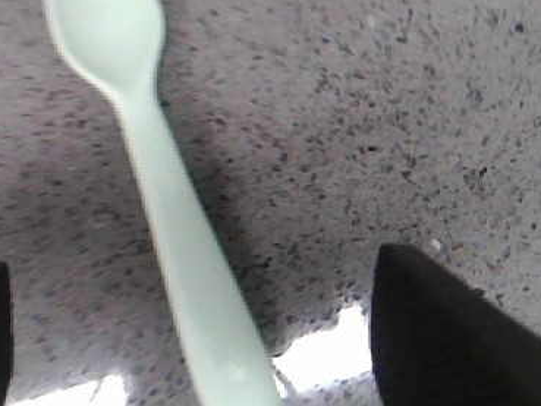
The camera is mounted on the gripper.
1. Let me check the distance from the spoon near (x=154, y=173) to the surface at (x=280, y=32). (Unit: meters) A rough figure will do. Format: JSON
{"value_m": 0.06}
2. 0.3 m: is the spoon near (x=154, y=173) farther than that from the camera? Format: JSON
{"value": false}
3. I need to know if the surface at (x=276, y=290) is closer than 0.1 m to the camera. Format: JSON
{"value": false}
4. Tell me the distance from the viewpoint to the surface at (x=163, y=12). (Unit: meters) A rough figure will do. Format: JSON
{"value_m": 0.23}
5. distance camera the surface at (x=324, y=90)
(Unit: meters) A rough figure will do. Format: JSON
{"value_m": 0.23}
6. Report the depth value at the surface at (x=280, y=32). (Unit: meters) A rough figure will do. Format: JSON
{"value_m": 0.23}
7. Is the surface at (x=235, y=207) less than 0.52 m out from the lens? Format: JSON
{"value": true}
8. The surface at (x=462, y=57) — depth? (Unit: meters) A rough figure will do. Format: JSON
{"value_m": 0.24}
